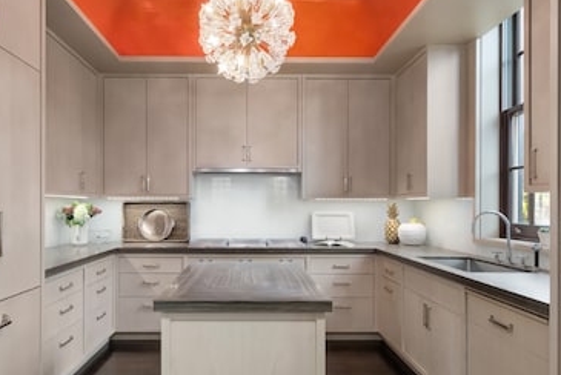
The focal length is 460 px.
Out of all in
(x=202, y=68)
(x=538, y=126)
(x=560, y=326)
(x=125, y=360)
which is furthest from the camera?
(x=202, y=68)

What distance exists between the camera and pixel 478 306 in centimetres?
246

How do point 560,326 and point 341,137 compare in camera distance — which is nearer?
point 560,326

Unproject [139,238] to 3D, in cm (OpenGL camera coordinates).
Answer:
(-149, -54, -468)

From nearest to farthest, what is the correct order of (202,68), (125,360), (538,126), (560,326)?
1. (560,326)
2. (538,126)
3. (125,360)
4. (202,68)

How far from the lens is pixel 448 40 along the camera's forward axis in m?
3.80

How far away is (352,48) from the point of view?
4.63 meters

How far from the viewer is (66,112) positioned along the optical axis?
3.67 metres

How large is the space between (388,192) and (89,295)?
291 cm

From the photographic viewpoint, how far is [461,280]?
2.59 meters

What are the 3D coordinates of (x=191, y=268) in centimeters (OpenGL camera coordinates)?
(-54, -48, -268)

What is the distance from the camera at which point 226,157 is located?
4.53m

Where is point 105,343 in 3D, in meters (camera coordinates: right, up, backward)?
(-1.53, -1.36, -3.83)

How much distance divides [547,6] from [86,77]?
3548mm

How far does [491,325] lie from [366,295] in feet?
6.28

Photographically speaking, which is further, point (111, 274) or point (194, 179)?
point (194, 179)

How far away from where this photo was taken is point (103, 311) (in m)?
3.78

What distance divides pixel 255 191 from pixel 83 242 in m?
1.78

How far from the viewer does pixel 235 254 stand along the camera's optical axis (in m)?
4.10

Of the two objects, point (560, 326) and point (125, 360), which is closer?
point (560, 326)

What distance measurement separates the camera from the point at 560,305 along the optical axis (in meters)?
1.75

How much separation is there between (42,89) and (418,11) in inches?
98.5

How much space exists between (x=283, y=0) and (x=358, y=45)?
2.16 m
